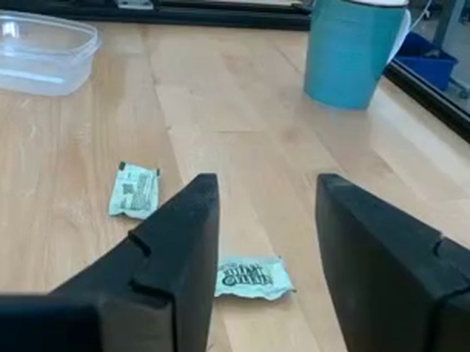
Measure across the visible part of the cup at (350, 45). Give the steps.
Real size ≈ 8.8 cm
Endpoints: (309, 40), (395, 52)
Apparent size = √((395 - 309)² + (52 - 40)²) = 87 px
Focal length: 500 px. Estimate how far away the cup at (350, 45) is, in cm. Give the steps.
Depth = focal length × real size / apparent size = 500 × 8.8 / 87 = 50.6 cm
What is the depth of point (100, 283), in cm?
6.0
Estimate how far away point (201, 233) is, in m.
0.08
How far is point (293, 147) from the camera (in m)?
0.46
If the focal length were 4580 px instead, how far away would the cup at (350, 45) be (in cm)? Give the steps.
Depth = focal length × real size / apparent size = 4580 × 8.8 / 87 = 463.3 cm
